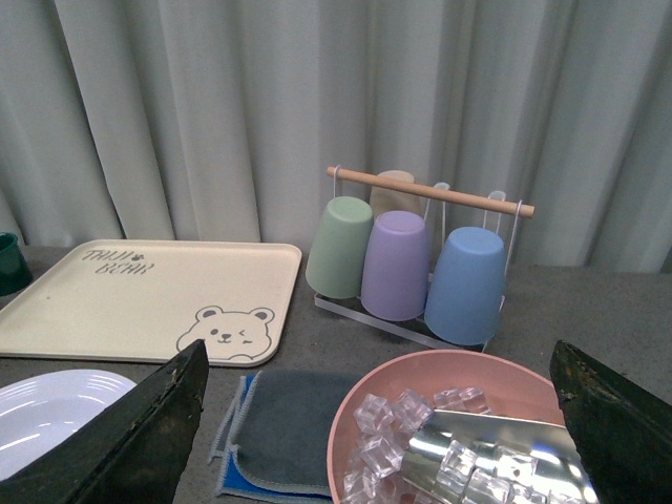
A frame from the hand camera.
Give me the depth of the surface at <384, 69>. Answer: 57.1 centimetres.
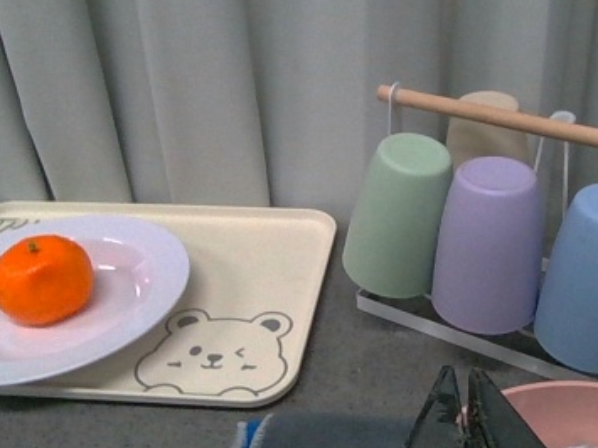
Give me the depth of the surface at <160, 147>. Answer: 69.9 centimetres.
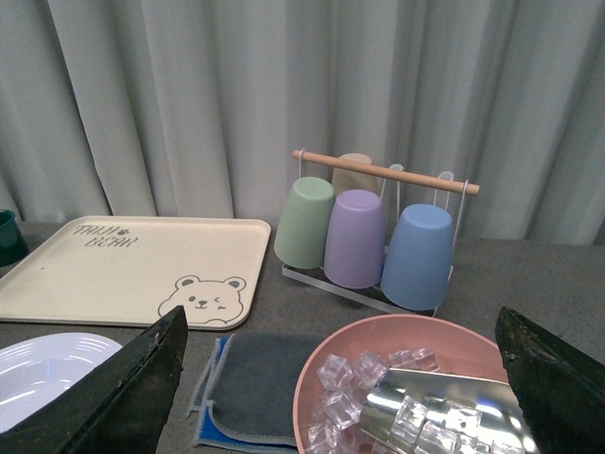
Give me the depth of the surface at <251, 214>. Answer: 71.0 centimetres.
